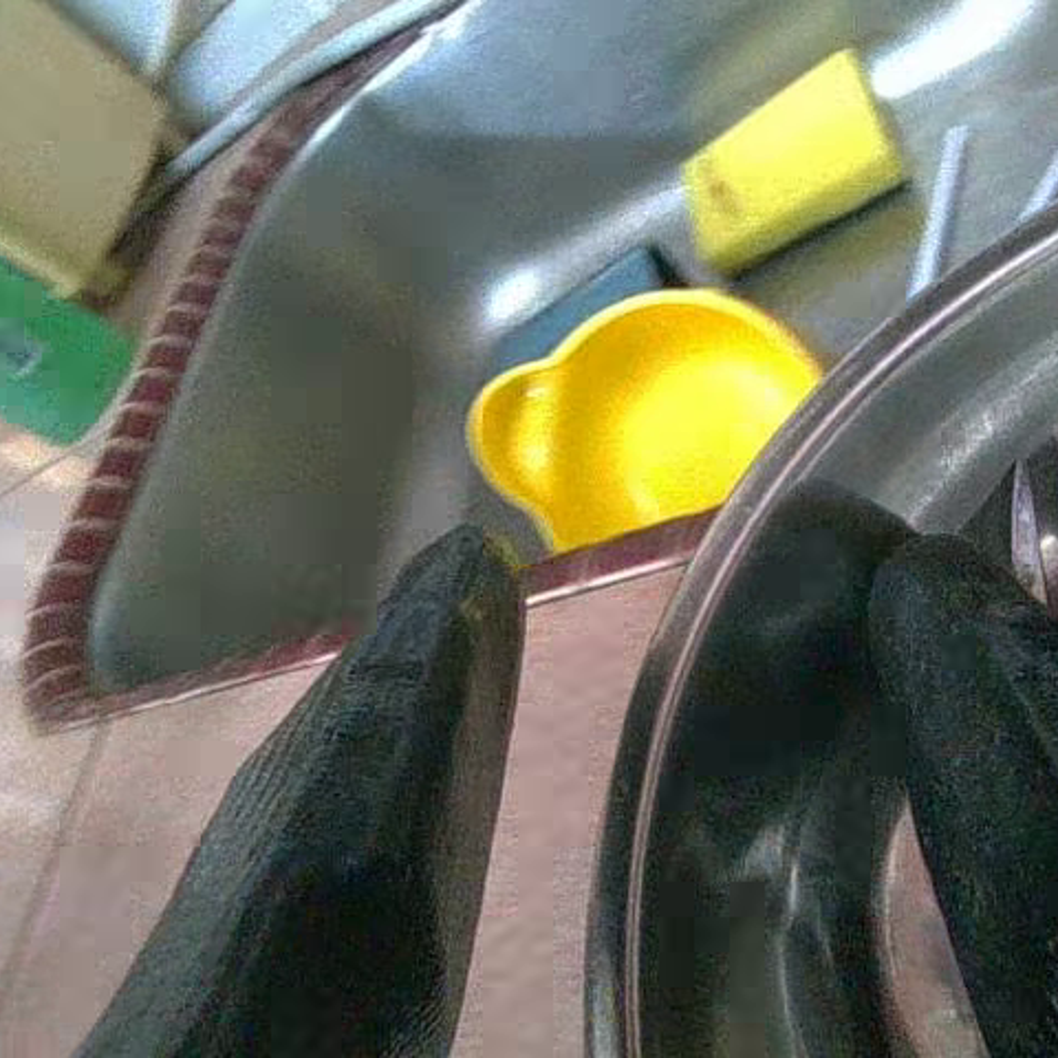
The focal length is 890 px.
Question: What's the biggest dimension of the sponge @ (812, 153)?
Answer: It measures roughly 92 millimeters.

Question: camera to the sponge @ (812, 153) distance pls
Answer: Estimated at 382 millimeters.

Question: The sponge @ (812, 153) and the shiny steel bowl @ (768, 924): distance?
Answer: Roughly 348 millimeters in a straight line.

